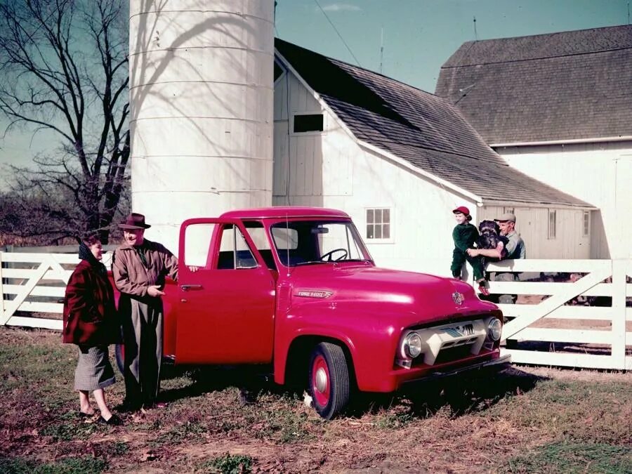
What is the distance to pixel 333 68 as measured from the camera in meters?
21.3

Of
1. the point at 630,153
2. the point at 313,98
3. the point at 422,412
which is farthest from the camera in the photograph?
the point at 630,153

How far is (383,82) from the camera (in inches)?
937

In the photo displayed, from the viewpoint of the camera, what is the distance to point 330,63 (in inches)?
850

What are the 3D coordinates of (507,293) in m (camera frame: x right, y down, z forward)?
(2.45, 0.73, 9.23)

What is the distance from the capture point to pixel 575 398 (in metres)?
7.18

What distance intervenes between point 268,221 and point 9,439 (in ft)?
10.2

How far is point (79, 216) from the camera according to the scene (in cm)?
2427

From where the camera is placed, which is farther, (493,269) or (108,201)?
(108,201)

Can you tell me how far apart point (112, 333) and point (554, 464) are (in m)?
4.02

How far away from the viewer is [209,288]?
23.5 ft

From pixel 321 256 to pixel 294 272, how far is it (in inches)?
23.3

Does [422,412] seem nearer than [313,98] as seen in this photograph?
Yes

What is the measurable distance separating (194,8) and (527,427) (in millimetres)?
10855

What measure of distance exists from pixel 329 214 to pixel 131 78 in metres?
8.70

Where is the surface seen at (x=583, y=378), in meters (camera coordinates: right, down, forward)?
(3.10, 1.64, 8.34)

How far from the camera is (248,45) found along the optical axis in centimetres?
1472

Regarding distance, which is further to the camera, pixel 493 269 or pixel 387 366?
pixel 493 269

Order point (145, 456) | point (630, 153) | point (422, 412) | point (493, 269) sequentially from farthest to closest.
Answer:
point (630, 153) → point (493, 269) → point (422, 412) → point (145, 456)

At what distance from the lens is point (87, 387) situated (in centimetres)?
668

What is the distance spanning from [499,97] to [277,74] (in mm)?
12652

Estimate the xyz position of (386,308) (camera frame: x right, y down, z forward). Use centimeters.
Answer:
(62, 62, 628)

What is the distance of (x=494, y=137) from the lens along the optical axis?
88.1 feet
